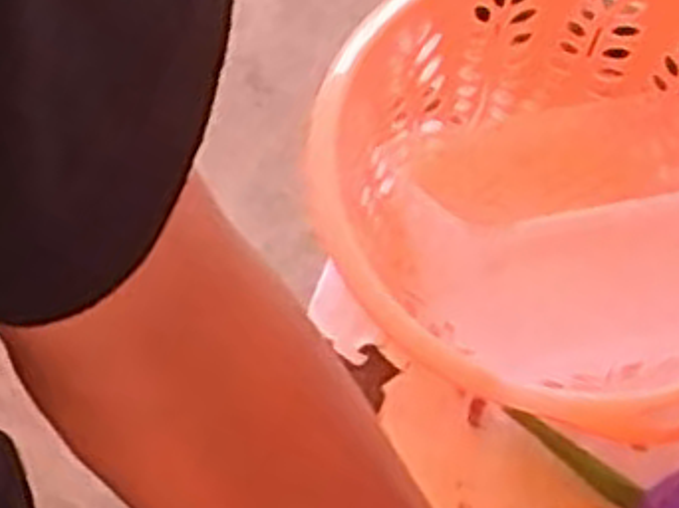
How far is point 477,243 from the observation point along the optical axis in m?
0.677

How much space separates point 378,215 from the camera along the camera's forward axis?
2.221 ft

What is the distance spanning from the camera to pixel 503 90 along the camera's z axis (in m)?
0.725

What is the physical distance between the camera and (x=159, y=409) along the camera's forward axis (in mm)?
323

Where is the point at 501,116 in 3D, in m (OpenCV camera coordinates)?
(0.088, -0.075, 0.720)

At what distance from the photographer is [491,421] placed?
652mm

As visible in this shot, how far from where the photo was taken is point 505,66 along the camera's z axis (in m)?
0.723

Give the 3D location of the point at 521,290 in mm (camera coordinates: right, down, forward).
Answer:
(93, 19, 674)

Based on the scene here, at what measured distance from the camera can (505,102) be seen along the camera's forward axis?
2.372ft

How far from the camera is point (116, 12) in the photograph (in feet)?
0.833

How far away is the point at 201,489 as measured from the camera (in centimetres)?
34.6

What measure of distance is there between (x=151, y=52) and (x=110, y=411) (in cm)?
9.8

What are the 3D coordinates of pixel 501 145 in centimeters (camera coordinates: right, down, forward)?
(8.7, -5.8, 71.3)

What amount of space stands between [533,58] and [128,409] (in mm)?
451

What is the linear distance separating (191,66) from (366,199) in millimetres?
402
